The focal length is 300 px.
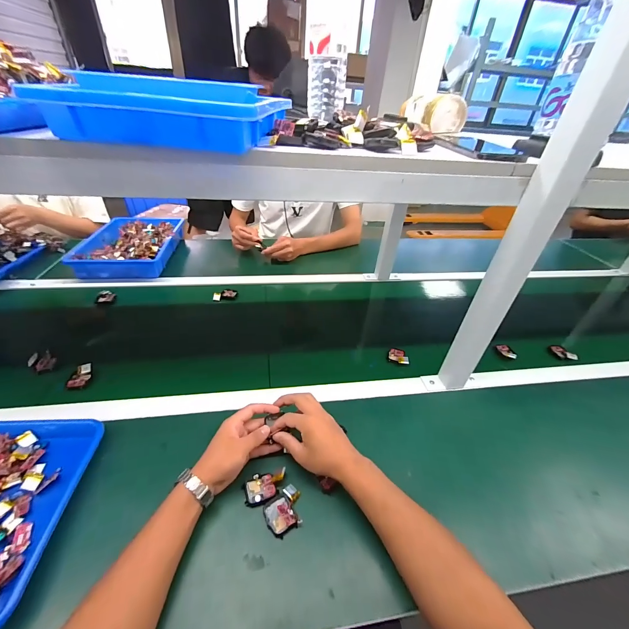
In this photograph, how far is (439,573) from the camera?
31.3cm

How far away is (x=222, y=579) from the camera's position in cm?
35.2

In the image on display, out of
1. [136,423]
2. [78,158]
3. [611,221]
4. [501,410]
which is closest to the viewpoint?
[78,158]

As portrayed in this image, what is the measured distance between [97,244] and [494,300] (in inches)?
43.74

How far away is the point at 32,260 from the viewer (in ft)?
2.770

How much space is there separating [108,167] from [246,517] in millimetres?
465

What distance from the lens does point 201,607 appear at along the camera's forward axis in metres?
0.332

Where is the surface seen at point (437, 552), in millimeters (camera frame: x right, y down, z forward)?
(135, 259, 322)

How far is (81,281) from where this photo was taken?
79.7 centimetres

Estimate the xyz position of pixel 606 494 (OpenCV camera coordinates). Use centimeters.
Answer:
(44.2, 27.3, 44.7)

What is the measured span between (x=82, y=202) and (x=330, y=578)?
4.176ft

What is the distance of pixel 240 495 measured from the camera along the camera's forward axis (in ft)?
1.386

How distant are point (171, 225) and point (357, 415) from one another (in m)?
0.922

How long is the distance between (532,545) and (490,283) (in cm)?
36.9

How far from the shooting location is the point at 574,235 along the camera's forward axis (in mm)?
1519

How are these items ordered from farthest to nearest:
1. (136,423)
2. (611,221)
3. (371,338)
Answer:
(611,221), (371,338), (136,423)

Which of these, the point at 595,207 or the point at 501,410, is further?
the point at 595,207

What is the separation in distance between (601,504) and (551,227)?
0.414 meters

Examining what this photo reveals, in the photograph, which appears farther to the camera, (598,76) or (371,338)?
(371,338)

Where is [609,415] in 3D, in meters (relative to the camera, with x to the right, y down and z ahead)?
(0.542, 0.186, 0.543)

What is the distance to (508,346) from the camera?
27.42 inches

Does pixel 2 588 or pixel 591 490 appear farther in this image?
pixel 591 490

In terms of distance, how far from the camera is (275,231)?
115.9 centimetres
